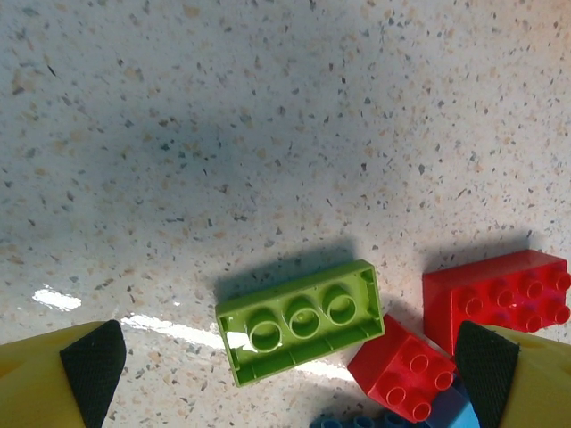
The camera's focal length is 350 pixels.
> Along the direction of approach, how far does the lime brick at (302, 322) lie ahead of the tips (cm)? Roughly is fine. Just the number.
4
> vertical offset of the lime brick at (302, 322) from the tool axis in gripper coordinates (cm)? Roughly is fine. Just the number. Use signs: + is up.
-3
